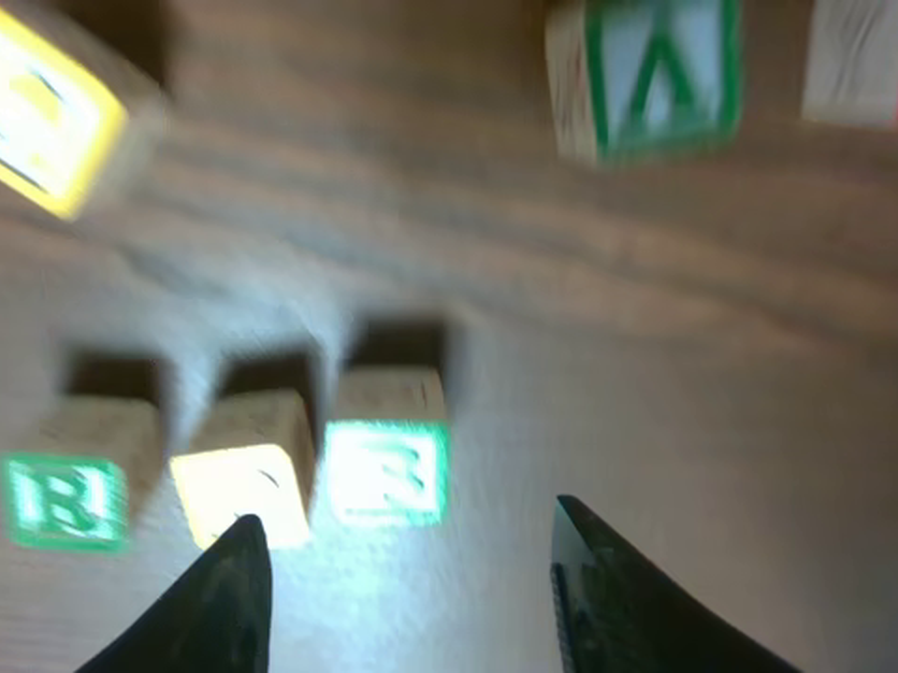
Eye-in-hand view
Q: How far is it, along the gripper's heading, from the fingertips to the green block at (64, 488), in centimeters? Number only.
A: 5
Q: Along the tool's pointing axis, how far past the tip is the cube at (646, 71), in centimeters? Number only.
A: 6
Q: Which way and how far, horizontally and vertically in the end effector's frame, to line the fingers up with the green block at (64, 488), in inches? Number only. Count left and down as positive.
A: 3, 1
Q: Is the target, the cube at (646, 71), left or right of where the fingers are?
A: right
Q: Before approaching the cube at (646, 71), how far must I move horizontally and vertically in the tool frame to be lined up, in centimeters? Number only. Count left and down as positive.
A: -5, -7
